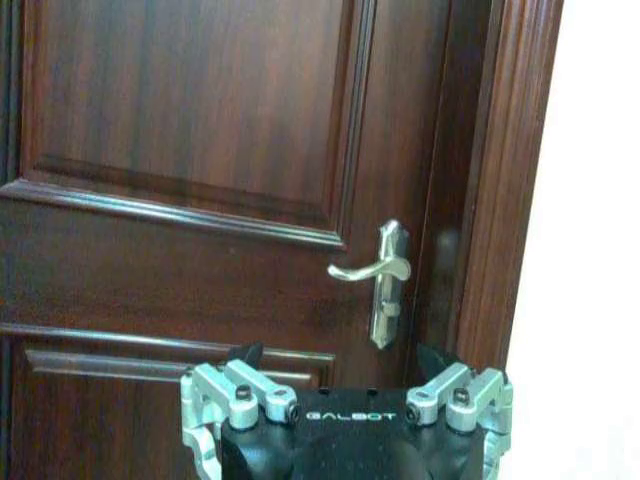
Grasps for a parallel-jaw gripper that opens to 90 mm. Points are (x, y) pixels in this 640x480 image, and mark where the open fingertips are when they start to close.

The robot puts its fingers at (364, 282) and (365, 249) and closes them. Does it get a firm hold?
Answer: Yes

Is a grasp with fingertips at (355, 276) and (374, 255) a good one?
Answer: No

